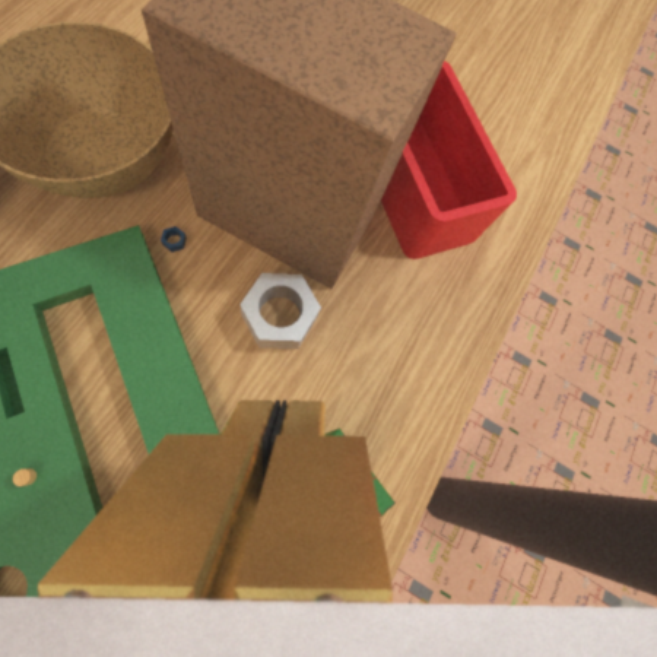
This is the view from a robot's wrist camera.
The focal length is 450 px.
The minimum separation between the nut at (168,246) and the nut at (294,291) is 0.052 m.
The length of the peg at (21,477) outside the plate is 0.006 m.
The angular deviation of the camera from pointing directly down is 17 deg.
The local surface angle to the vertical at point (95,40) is 12 deg.
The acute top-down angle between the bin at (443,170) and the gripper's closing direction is 70 deg.
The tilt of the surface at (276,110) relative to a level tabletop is 90 deg.
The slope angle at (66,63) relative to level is 67 deg.
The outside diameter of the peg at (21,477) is 0.007 m.
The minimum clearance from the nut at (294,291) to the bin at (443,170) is 0.072 m.
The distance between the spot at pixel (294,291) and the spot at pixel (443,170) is 0.141 m.
